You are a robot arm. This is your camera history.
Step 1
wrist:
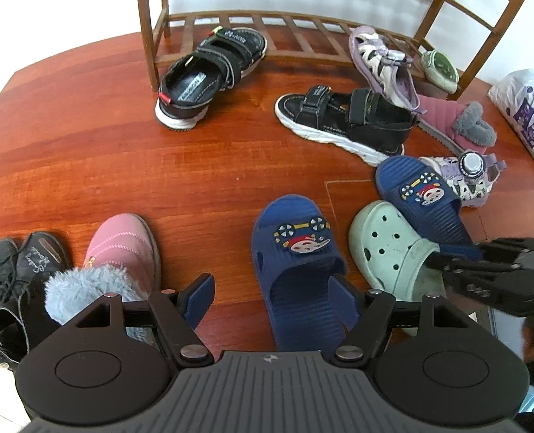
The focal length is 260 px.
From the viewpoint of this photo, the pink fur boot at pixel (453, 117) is 36.0 cm away.
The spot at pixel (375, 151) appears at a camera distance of 33.3 cm.
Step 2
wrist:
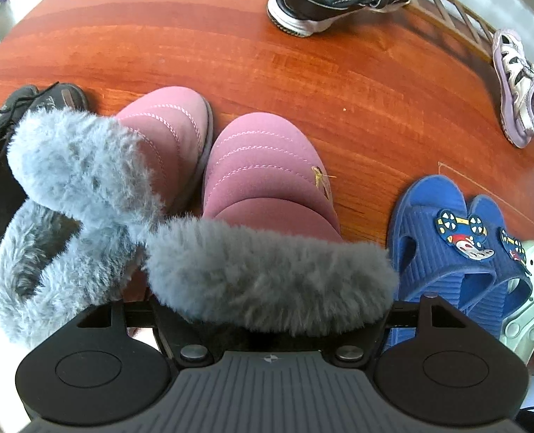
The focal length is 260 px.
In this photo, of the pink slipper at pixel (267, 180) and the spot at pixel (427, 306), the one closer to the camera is the spot at pixel (427, 306).
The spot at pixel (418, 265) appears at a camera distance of 14.9 cm.
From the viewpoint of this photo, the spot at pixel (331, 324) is 7.3 cm away.
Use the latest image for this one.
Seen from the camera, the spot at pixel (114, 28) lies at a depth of 22.0 cm.
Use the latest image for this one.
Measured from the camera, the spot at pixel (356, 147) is 21.0 cm away.
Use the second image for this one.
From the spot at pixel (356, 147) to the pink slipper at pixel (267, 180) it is 13.1 cm.
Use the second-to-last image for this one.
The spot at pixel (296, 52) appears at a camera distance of 37.7 cm.
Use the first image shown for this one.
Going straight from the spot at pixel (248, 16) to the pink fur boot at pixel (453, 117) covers 46.2 cm.
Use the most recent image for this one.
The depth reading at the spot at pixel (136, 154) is 7.9 cm.
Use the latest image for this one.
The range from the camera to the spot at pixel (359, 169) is 20.5 cm.
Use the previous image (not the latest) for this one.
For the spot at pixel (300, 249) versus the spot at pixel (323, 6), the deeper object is the spot at pixel (323, 6).
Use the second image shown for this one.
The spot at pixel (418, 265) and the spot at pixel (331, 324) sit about 11.0 cm from each other.
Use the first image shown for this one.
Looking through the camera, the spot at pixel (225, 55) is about 26.8 cm away.
